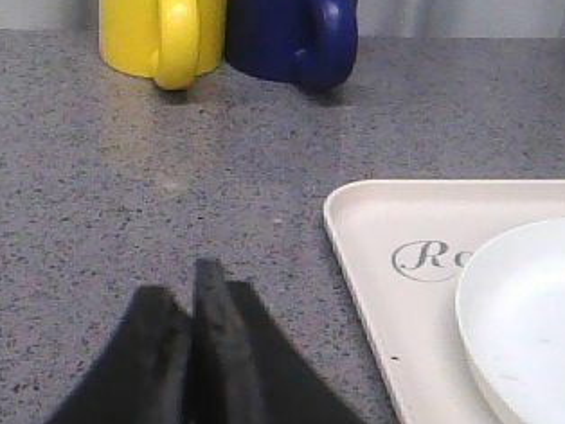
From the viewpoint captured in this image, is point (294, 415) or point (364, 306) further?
point (364, 306)

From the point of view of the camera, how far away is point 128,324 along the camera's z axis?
0.106m

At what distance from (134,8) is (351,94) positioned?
0.508 ft

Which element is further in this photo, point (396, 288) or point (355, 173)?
point (355, 173)

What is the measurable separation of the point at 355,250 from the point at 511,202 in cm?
10.1

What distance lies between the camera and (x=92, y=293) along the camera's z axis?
1.253ft

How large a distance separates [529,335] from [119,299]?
0.565 ft

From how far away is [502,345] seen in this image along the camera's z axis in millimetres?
378

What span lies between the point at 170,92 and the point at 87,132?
3.07 inches

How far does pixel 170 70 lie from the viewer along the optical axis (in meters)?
0.542

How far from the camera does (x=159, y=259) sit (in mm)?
408

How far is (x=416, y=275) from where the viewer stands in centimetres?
41.7

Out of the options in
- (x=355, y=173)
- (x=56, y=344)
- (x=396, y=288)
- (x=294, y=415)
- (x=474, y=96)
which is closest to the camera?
(x=294, y=415)

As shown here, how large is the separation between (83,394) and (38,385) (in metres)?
0.258

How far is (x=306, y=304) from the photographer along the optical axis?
15.43 inches

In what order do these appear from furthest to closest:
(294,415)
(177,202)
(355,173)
(355,173) → (177,202) → (294,415)

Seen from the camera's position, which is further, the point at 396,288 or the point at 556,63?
the point at 556,63

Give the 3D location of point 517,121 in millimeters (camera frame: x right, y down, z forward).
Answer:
(146, -58, 572)

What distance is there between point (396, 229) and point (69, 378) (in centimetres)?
18.6

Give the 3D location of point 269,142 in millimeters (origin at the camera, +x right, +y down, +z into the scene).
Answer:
(-8, -41, 519)

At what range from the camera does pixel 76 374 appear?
0.339 meters

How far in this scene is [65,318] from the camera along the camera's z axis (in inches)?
14.38

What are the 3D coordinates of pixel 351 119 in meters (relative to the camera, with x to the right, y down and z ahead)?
(0.043, -0.058, 0.555)
